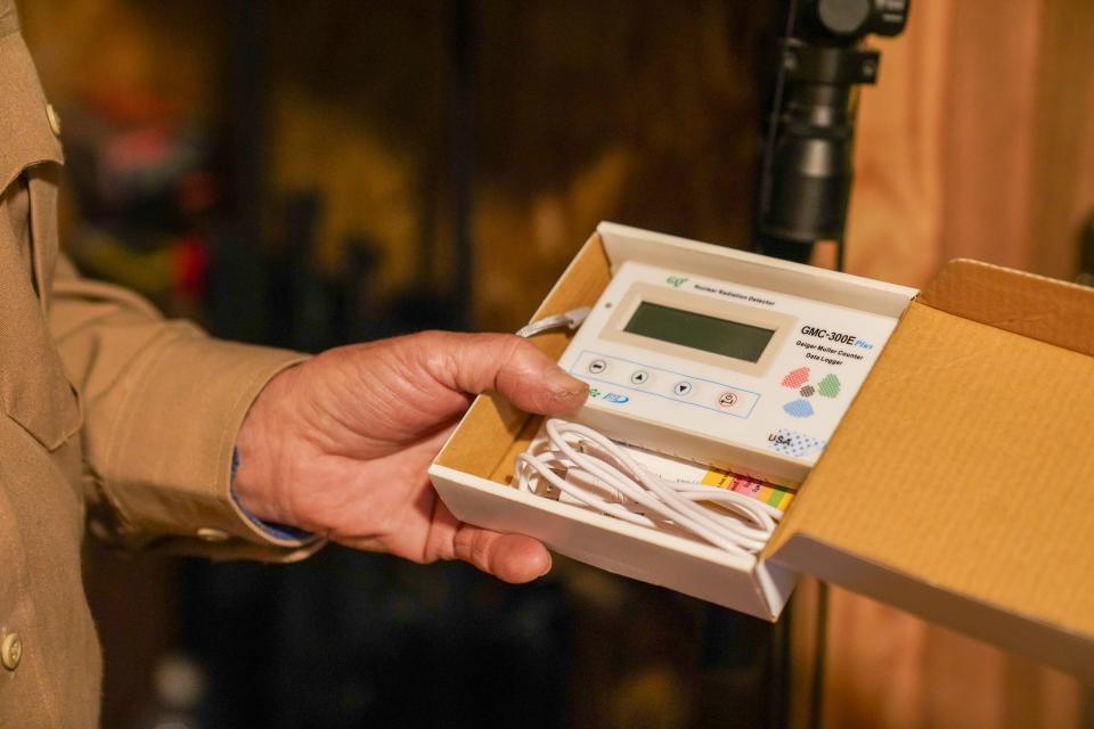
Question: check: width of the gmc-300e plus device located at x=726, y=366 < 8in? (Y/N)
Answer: Y

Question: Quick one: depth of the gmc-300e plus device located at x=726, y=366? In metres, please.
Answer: 0.699

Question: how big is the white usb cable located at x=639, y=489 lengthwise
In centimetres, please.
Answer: 10.5

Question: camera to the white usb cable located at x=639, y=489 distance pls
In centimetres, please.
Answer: 66.2

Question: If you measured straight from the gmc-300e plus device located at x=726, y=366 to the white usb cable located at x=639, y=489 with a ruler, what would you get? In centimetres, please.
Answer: 7.3

